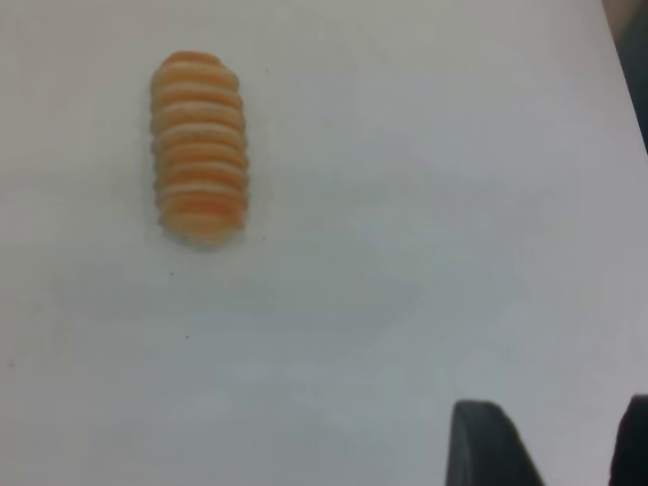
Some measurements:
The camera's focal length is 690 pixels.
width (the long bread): 6.3 centimeters
